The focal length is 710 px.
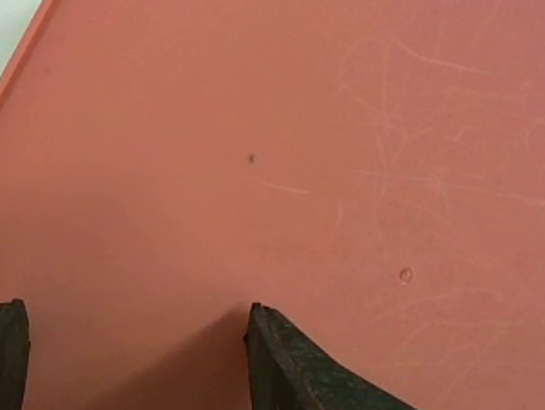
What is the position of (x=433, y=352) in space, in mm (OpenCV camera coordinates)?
(35, 33, 162)

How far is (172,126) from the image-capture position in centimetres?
15.8

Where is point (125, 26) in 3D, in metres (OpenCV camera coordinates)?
(-0.033, -0.040, 0.158)

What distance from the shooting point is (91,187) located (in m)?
0.15

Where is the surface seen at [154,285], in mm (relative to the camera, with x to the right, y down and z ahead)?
(-26, 18, 155)

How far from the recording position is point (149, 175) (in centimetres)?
15.7

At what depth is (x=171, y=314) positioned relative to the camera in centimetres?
15.5

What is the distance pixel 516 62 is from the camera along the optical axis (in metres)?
0.17

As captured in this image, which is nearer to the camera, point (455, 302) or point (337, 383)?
point (337, 383)

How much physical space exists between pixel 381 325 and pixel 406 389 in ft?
0.05

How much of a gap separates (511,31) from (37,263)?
0.386ft

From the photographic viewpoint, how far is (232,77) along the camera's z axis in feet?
0.53

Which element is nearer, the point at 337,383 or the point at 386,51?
the point at 337,383

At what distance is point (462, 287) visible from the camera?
0.17m

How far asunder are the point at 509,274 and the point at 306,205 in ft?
0.16

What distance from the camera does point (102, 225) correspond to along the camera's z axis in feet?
0.51

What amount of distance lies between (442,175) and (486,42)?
31mm

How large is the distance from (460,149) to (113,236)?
0.262 ft

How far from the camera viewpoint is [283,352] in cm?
11.5

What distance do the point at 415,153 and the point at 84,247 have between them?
7.7 cm

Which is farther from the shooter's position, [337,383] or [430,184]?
[430,184]
